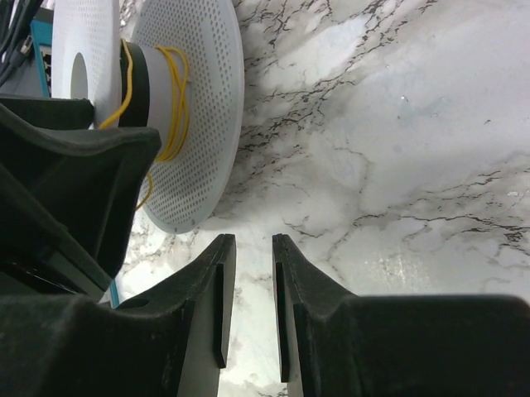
* **forward gap from fingertips along the gripper's axis to the white perforated spool at (201, 28):** 0.137 meters
* **the marble horizontal side vs hand:** Right
* **the white perforated spool at (201, 28) lateral offset from the fingertips:** Left: 0.035 meters
* **end effector to the marble axial:** 0.043 meters
